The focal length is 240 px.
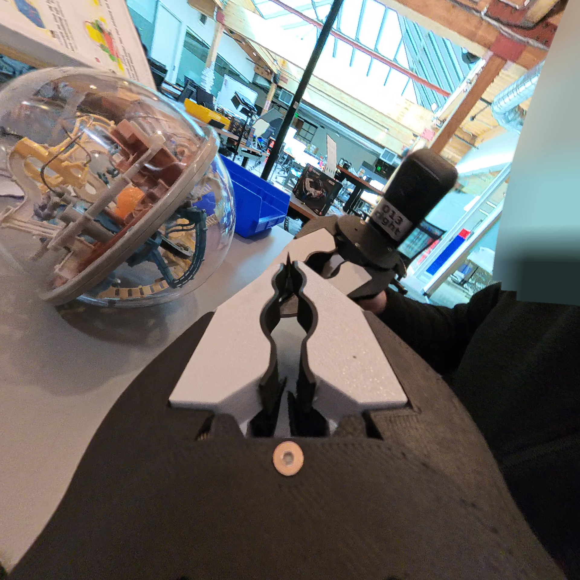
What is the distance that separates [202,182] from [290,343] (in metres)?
0.238

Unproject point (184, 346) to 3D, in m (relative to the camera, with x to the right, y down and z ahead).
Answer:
(-0.034, 0.019, 0.080)

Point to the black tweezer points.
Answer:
(288, 263)

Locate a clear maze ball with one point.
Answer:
(110, 188)

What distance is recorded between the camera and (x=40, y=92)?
0.473 ft

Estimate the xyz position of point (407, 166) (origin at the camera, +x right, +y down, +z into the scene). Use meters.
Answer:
(0.094, -0.099, 0.195)

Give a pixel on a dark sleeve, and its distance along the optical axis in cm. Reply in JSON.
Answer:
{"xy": [434, 329], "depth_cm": 37.6}

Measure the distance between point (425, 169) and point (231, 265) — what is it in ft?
1.106

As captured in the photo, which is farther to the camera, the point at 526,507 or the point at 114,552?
the point at 526,507

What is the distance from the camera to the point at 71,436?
16.4cm

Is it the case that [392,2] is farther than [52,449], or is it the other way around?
[392,2]

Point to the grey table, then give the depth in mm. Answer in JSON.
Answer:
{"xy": [47, 361], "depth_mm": 191}

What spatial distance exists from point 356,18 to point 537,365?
7.328m

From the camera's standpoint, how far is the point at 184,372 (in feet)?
0.234

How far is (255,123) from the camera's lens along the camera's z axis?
3.083 m

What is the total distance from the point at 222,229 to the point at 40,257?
0.120 meters

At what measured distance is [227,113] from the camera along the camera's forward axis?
3456 mm

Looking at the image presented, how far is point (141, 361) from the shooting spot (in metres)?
0.227

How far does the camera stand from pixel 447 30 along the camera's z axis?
2967 mm

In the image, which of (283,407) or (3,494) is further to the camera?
(283,407)

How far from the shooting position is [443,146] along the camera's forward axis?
3322 millimetres
